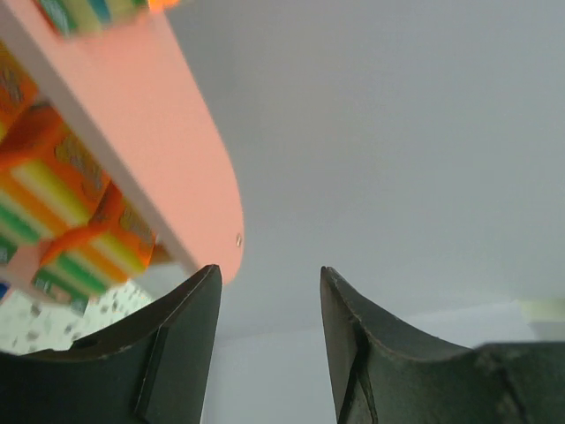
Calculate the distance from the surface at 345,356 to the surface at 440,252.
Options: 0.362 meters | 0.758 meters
0.758 meters
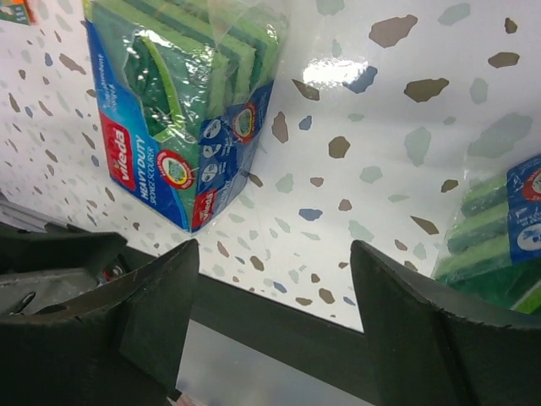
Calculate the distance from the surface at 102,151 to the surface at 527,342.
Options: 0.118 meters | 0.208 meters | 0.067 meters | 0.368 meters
0.368 meters
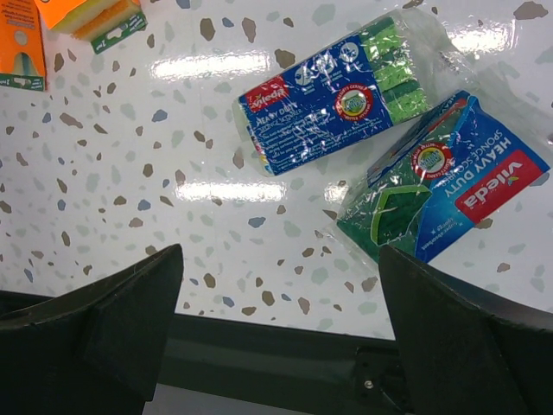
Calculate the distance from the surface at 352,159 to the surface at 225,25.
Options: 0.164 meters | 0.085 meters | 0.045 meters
0.164 meters
